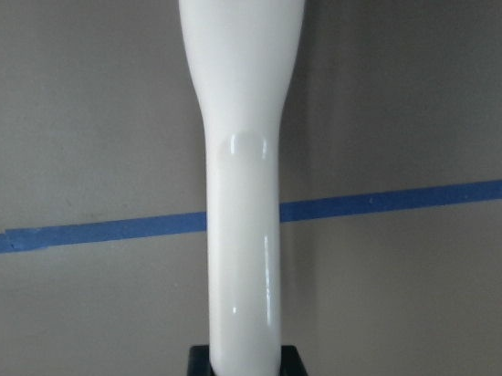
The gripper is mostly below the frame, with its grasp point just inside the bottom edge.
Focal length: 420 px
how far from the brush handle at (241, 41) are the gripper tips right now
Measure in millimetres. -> Something like 118 millimetres.
